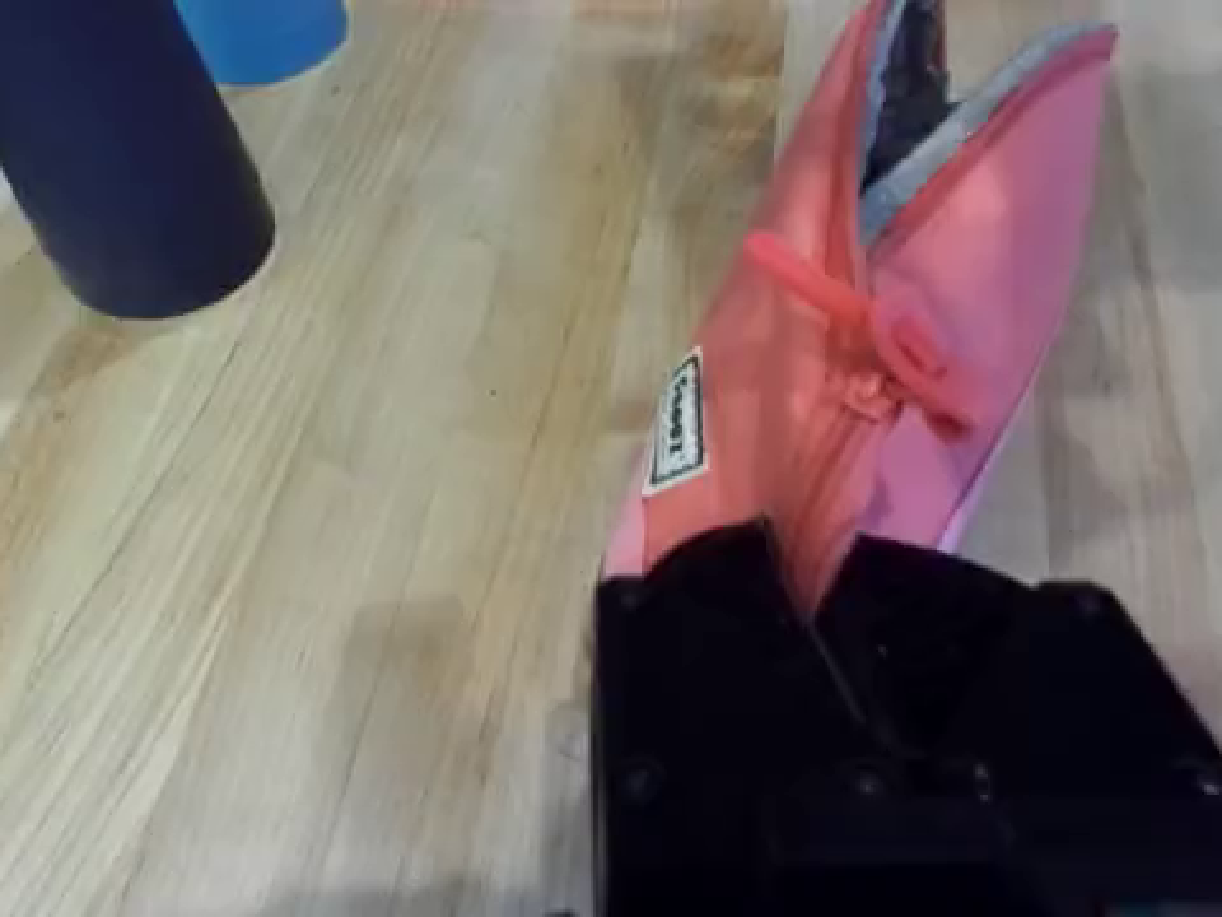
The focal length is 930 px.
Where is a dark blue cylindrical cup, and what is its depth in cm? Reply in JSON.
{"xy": [80, 75], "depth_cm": 25.0}
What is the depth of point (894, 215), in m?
0.209
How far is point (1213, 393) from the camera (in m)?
0.303
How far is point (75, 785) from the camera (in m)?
0.236
